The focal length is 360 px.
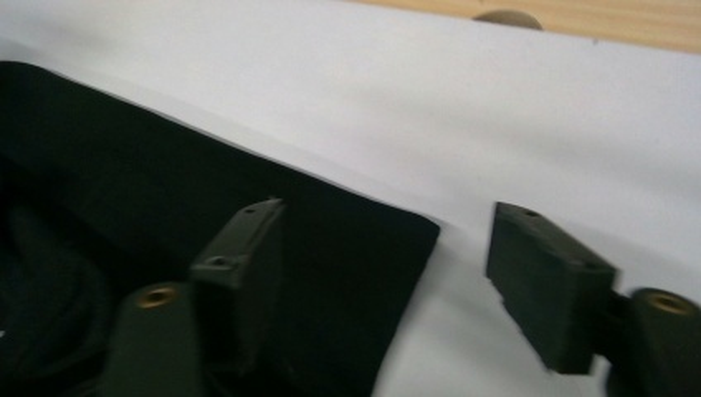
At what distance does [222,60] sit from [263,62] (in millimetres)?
34

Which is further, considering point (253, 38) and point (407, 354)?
point (253, 38)

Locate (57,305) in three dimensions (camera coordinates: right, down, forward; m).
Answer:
(-0.150, 0.055, 0.183)

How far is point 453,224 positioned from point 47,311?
0.680 ft

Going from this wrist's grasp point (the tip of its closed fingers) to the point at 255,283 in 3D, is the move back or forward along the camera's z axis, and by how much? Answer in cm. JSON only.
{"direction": "back", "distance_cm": 3.6}

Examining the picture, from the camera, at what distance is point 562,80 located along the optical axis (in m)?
0.17

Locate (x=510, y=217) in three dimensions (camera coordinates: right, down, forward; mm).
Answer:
(41, 5, 91)

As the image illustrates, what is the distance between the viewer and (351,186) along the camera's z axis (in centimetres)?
17.8

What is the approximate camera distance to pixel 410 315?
14.6 centimetres

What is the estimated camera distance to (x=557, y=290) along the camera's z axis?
7.1 cm

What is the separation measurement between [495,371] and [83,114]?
294 mm

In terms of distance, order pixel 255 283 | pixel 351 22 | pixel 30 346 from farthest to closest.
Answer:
1. pixel 351 22
2. pixel 30 346
3. pixel 255 283

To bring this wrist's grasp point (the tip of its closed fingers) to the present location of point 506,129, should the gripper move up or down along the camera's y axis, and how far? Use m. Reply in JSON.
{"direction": "up", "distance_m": 0.039}

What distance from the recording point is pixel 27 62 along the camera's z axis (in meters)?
0.31

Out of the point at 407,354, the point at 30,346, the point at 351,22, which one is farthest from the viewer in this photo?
the point at 351,22

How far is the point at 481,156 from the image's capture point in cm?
16.8

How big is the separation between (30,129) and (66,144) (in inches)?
1.83

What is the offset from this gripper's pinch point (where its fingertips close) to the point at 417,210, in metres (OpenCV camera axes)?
(0.022, -0.001, 0.052)

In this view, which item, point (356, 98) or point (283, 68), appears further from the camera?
point (283, 68)

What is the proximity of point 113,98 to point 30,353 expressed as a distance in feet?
0.54

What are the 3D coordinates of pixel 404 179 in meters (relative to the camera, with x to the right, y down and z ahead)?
(0.026, -0.009, 0.172)

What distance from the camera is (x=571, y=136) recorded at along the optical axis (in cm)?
16.1

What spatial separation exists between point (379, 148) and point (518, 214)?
0.10 meters

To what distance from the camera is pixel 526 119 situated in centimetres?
17.0

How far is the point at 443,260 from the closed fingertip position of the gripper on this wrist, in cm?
5.3

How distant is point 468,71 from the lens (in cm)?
19.0
